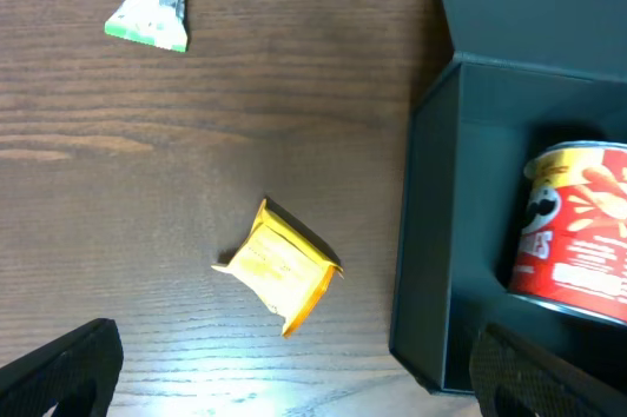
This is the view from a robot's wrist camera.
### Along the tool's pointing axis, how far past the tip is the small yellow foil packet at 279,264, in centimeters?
approximately 13.8 centimeters

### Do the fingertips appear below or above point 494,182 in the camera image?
below

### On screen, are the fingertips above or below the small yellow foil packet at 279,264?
below

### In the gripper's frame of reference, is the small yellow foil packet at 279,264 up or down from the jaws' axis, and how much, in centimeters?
down by 7.3 centimeters

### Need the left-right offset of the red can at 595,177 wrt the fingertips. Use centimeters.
right by 18.3 centimeters

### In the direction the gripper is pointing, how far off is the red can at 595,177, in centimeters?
approximately 14.3 centimeters

